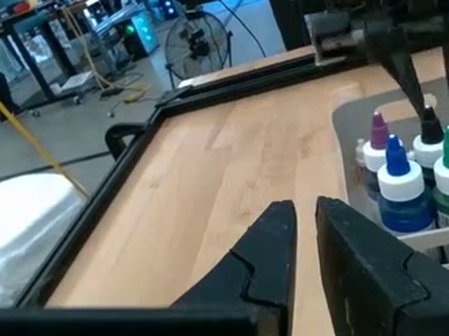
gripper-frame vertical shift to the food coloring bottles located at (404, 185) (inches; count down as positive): 2.6
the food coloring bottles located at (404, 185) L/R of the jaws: right
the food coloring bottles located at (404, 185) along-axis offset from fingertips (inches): 5.6
